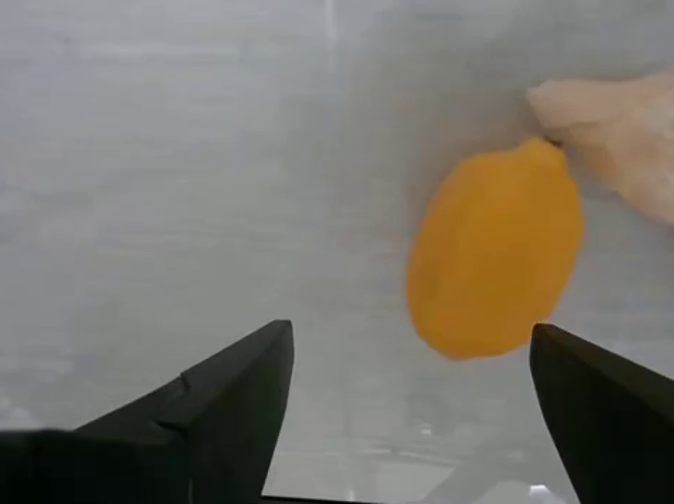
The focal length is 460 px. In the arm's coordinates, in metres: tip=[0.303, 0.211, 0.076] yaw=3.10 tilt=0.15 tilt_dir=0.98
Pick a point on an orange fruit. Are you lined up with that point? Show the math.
Orange fruit: pixel (498, 249)
Going straight down, the gripper lands at: (417, 258)
Offset right in the image ≈ 0.023 m
Offset up in the image ≈ 0.008 m
Image right, in the arm's axes = (cos(yaw), sin(yaw)) = (cos(3.10), sin(3.10)) = (-0.999, 0.042)
Image up, in the arm's axes = (-sin(yaw), cos(yaw)) = (-0.042, -0.999)
Move = offset right × image right + offset up × image up = 0.023 × (-0.999, 0.042) + 0.008 × (-0.042, -0.999) = (-0.023, -0.007) m
Goal = tip + move = (0.303, 0.211) + (-0.023, -0.007) = (0.280, 0.204) m
Length of the move = √((-0.023)² + (-0.007)²) = 0.024 m
Lined up (within 0.02 m)? 0.024 ≥ 0.02, so no
